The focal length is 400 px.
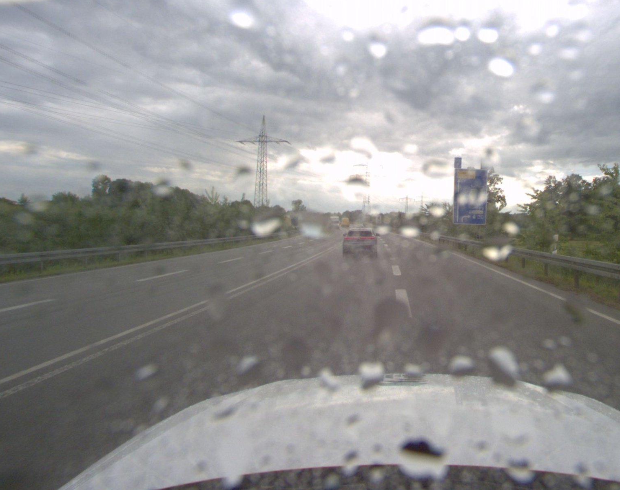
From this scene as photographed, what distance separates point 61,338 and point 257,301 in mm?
3271

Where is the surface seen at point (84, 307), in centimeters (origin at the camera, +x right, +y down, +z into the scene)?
(-435, 121, 909)

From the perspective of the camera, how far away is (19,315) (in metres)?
8.52

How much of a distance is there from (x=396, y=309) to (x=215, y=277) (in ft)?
24.9

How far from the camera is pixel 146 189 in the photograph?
36476 mm

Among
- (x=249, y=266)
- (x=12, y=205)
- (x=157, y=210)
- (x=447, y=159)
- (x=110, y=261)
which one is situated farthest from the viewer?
(x=157, y=210)

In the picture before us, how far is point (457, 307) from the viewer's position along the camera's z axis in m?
7.00

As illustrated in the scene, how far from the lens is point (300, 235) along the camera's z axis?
6341 cm

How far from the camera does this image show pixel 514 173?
29302 millimetres

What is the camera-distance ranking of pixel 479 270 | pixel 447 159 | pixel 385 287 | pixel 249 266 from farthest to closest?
pixel 447 159, pixel 249 266, pixel 479 270, pixel 385 287

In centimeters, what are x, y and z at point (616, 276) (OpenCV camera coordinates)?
(617, 65, 697)

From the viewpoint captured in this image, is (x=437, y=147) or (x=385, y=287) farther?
(x=437, y=147)

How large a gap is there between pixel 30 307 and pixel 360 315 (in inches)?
259

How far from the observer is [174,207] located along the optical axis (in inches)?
1538

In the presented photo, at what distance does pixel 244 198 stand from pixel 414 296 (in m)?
42.9

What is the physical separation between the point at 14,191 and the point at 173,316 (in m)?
3.54

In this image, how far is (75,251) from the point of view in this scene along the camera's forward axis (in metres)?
17.3

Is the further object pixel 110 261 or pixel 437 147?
pixel 437 147

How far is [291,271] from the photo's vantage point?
1446 cm

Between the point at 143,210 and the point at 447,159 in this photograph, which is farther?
the point at 143,210

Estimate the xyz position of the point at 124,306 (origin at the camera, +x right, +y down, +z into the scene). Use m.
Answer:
(-3.59, 1.20, 9.02)

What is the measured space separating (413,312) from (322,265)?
9412 mm

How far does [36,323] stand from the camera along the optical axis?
764 cm
